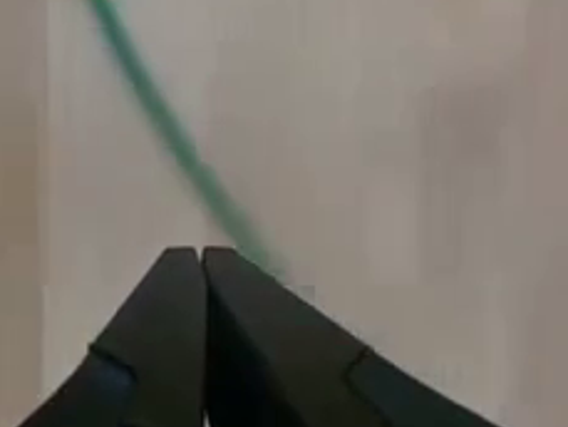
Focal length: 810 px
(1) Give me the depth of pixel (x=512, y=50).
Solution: 9.8 inches
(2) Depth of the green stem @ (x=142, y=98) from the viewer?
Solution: 8.7 inches
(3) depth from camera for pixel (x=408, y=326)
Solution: 9.9 inches
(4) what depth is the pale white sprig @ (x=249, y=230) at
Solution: not in this picture
